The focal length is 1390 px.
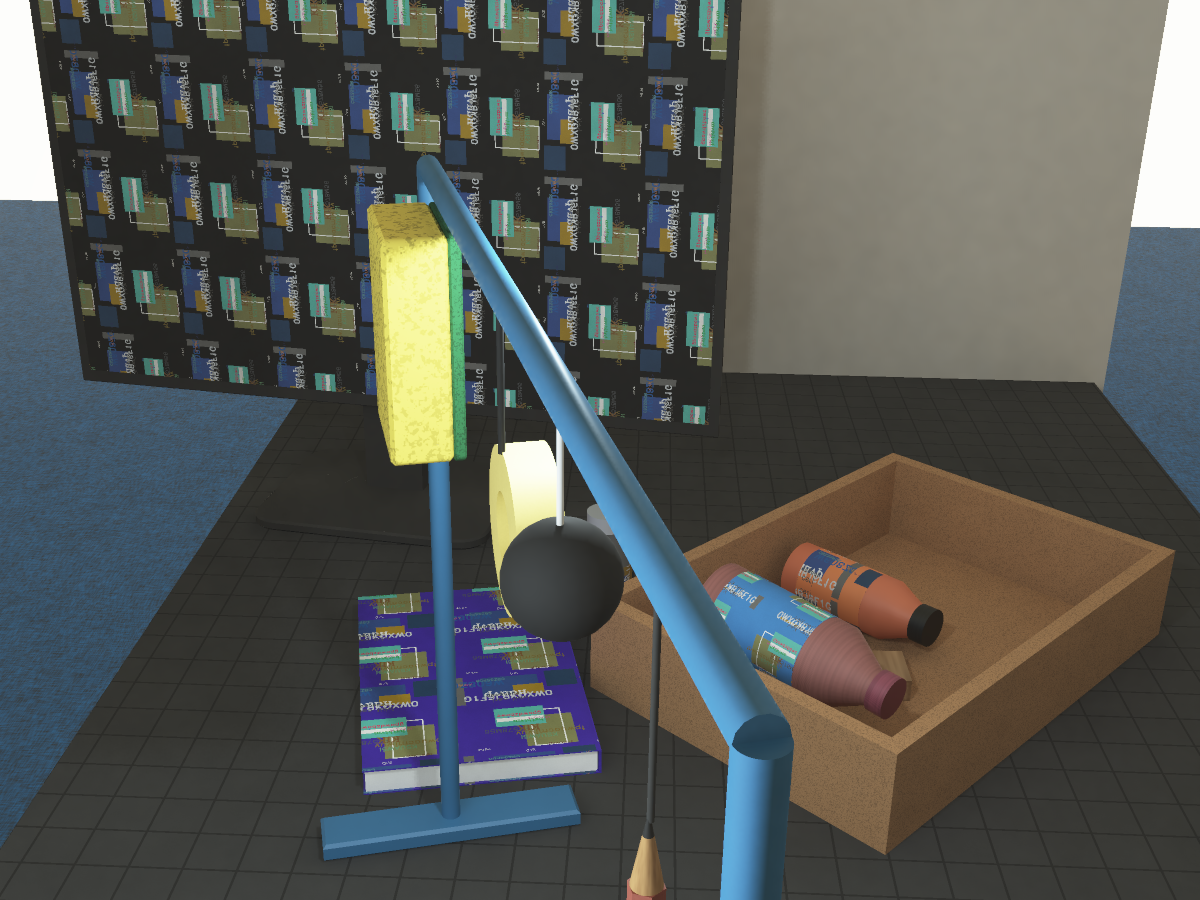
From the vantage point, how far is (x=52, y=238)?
16.642ft

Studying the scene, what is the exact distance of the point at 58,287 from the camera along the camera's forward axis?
452.0 cm

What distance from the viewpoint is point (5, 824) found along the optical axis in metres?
2.056

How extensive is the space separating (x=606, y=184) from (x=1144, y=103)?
70.1cm

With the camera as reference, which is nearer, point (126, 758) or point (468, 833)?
point (468, 833)

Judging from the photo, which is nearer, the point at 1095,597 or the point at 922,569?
the point at 1095,597

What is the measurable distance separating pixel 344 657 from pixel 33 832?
0.261m

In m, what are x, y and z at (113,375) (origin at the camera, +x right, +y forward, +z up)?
(-0.461, 1.315, 0.071)

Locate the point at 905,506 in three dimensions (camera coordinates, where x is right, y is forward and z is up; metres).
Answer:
(0.272, 1.235, -0.050)

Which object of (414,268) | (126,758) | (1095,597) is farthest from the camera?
(1095,597)

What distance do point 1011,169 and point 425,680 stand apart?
3.036 ft

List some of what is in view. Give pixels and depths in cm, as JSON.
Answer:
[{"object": "book", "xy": [498, 696], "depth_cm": 97.9}, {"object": "bottle", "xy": [860, 595], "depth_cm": 107.2}]

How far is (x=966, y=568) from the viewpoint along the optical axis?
1.197m

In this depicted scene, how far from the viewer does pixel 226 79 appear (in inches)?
46.36

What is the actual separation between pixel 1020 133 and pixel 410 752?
3.292 feet

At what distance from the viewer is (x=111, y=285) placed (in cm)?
127.7

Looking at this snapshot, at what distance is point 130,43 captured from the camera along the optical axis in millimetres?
1182

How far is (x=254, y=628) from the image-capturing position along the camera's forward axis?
3.592 feet
